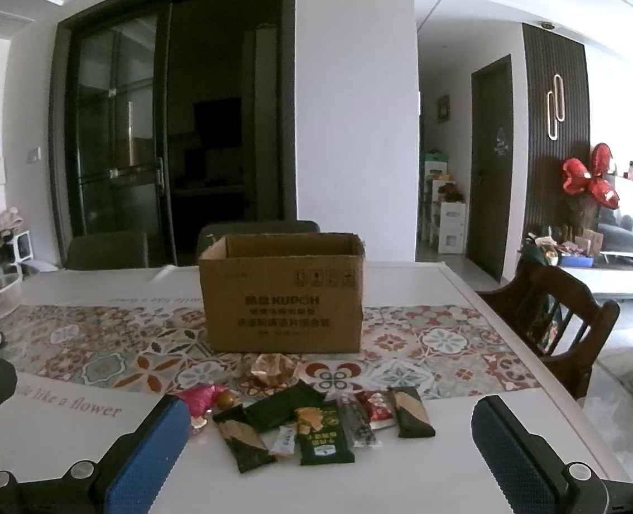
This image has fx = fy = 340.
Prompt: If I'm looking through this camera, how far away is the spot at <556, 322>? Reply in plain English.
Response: I'd say 25.1 inches.

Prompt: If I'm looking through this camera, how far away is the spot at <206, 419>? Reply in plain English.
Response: I'd say 13.7 inches.

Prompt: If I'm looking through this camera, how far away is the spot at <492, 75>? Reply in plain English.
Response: I'd say 106.4 inches.

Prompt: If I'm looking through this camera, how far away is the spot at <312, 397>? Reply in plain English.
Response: I'd say 15.1 inches.

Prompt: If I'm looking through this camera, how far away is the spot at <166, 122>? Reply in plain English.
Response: I'd say 66.6 inches.

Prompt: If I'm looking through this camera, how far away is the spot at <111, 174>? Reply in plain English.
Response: I'd say 69.7 inches.

